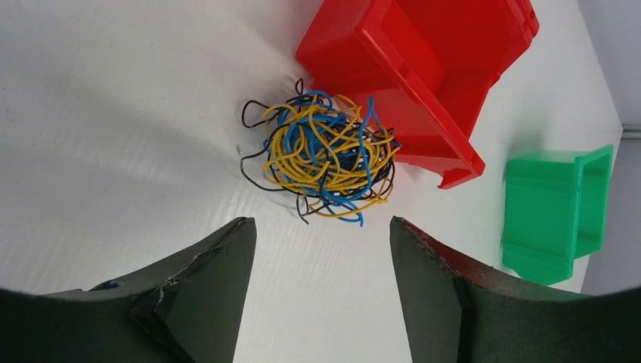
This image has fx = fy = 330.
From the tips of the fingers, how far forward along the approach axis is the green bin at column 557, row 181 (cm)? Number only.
15.7

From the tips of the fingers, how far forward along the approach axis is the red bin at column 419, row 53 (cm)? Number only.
19.2

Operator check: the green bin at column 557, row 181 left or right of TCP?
right

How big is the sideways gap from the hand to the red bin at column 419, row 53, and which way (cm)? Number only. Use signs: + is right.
+8.4

